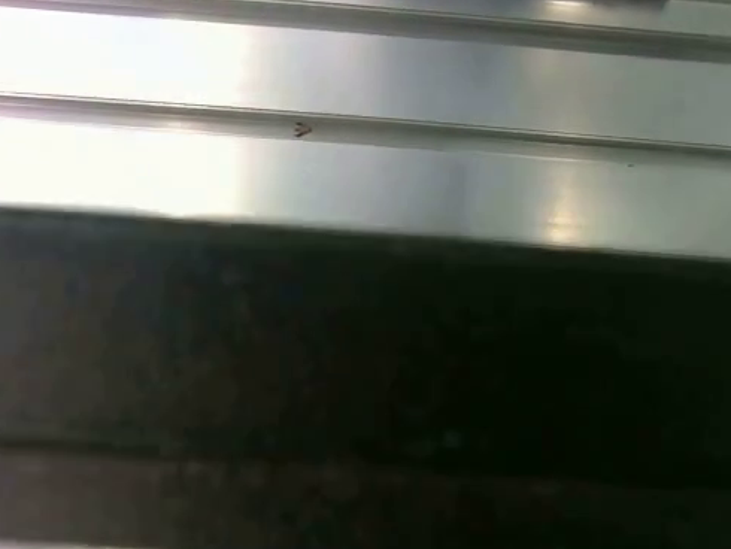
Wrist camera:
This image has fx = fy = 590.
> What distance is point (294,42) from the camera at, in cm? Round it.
I'd say 21 cm.
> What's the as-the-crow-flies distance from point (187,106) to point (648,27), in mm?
They're about 164 mm apart.
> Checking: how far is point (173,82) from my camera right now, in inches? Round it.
Roughly 8 in from the viewpoint.
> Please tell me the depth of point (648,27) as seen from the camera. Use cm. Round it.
Maybe 22 cm.
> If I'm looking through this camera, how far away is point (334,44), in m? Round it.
It's roughly 0.21 m from the lens.
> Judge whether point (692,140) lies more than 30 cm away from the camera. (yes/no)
No.
